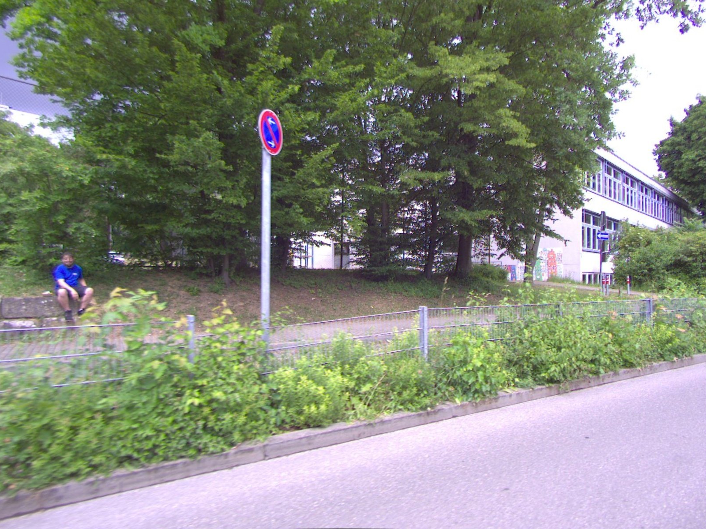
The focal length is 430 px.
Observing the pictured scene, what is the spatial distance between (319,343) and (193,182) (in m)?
5.22

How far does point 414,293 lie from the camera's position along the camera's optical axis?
46.9ft

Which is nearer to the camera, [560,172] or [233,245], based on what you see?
[233,245]

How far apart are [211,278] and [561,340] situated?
8311 millimetres

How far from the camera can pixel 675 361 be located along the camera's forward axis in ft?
23.0

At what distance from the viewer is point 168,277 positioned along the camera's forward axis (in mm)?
10824

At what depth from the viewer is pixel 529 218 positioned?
52.1 ft

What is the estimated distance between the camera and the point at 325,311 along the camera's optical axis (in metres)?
11.5

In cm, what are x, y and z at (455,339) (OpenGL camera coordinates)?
(116, -82, -496)

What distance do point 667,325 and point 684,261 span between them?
844 inches

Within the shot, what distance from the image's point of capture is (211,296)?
10.5m

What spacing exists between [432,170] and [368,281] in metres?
4.48

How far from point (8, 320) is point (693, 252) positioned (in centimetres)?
2888

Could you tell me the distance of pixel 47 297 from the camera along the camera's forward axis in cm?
808

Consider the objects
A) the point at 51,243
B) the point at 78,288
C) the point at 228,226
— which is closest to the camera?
the point at 78,288

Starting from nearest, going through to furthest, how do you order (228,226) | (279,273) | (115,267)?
(115,267) < (228,226) < (279,273)

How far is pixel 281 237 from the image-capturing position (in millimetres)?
14188

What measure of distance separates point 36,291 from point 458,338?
8331mm

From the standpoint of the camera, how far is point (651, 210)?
4275 cm

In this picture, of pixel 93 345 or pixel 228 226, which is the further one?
pixel 228 226

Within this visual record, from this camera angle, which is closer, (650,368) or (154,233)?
(650,368)

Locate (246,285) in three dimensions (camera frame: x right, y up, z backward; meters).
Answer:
(-2.80, -0.53, -11.44)

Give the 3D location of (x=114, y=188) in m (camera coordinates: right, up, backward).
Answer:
(-6.27, 1.93, -11.36)
